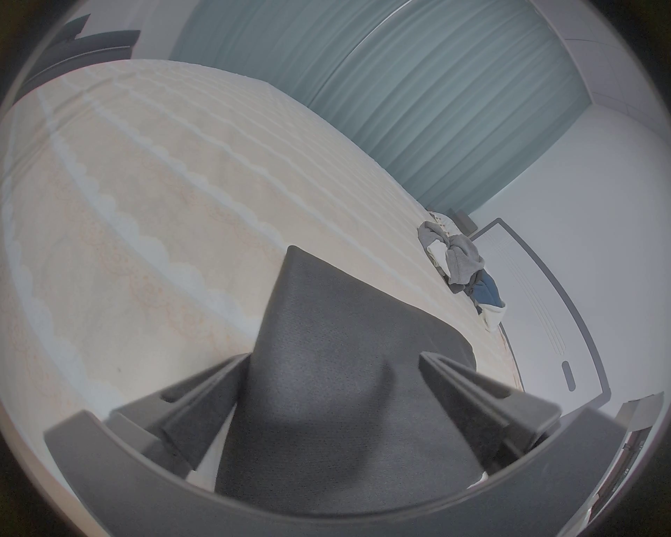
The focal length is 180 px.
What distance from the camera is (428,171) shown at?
4.278 feet

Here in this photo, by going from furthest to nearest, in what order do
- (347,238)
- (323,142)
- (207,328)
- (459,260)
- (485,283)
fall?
(485,283) > (323,142) > (459,260) > (347,238) > (207,328)

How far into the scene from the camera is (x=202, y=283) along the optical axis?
0.294ft

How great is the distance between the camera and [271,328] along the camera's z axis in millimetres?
98

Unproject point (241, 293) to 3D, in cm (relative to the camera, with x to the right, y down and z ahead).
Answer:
(-5.6, 1.5, 10.2)

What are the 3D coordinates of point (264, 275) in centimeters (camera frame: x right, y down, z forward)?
(-4.8, 0.5, 12.0)

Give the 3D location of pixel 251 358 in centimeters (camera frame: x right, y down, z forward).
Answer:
(-4.3, 4.6, 8.4)

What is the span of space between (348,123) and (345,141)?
0.548 metres

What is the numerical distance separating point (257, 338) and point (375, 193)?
47.3cm

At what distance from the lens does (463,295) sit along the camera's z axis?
0.521m

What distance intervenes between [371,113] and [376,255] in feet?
4.620

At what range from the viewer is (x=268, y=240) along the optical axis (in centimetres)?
14.0

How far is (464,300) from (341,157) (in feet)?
1.898

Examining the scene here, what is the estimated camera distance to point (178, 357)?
0.063 metres

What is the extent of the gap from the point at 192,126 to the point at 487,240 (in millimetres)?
1733

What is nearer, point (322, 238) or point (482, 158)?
point (322, 238)

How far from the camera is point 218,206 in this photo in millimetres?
125

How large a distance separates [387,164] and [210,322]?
1.593m

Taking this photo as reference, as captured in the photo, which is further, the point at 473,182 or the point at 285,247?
the point at 473,182

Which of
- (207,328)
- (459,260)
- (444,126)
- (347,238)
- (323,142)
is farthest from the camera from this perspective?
(444,126)

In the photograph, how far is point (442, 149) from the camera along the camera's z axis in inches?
45.63

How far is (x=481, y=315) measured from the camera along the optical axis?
0.542 metres
